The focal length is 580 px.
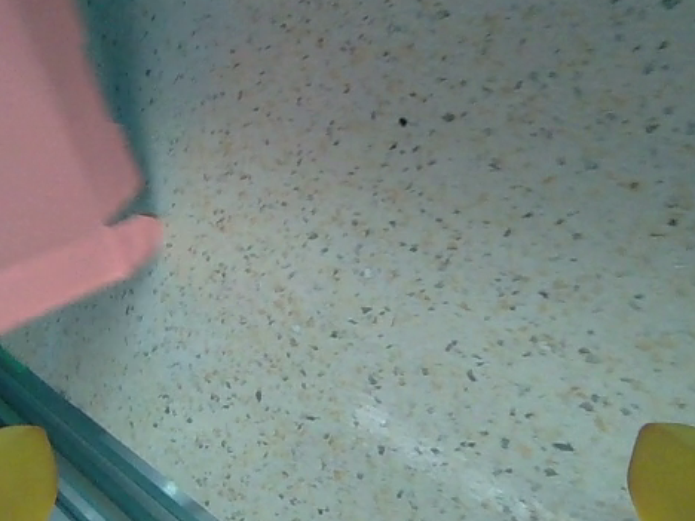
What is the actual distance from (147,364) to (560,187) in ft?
0.705

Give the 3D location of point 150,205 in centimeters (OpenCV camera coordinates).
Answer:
(-10.0, -2.8, 29.3)

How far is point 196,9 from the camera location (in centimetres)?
27.5

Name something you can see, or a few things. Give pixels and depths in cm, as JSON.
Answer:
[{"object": "rail", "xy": [77, 486], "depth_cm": 32.8}]

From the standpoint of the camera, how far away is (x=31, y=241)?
24.3cm

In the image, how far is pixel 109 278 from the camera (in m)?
0.272

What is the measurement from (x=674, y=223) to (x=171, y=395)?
0.225 m

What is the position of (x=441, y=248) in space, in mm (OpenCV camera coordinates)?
(32, -4, 199)

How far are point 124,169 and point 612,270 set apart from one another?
0.224 metres

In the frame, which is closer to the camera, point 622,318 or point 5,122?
point 622,318

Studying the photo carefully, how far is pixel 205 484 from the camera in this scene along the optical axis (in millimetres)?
266

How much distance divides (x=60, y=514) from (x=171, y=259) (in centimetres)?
17.6

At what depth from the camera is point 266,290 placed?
0.805 ft

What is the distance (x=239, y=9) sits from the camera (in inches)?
10.15

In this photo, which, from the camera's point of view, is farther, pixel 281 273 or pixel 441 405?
pixel 281 273

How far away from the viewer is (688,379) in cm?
15.7

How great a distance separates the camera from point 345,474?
0.726 ft
